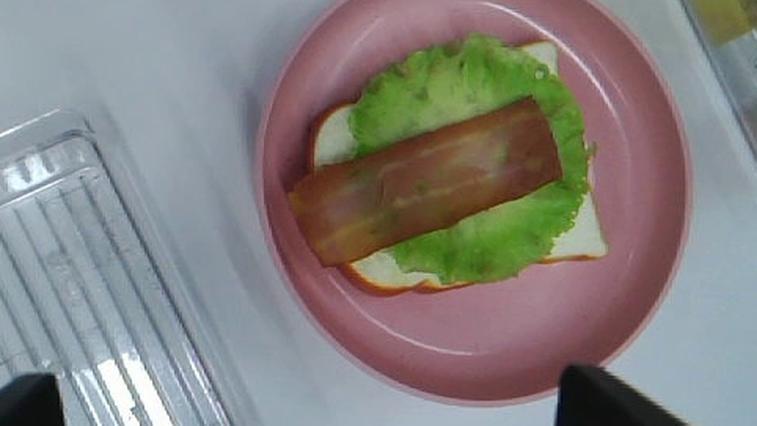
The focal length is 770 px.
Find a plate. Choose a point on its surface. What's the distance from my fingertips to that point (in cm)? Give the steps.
Where the fingertips would meet: at (307, 424), depth ≈ 12.1 cm
Plate: at (487, 341), depth ≈ 38.1 cm
Ahead = object depth - fingertip depth = 38.1 - 12.1 = 26.0 cm
Right of the fingertips ≈ 8.8 cm
Down from the fingertips ≈ 2.8 cm
Distance = sqrt(ahead^2 + right^2 + down^2) = sqrt(26.0^2 + 8.8^2 + 2.8^2) = 27.6 cm
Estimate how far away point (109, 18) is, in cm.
37.7
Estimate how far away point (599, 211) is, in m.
0.39
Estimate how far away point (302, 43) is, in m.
0.35
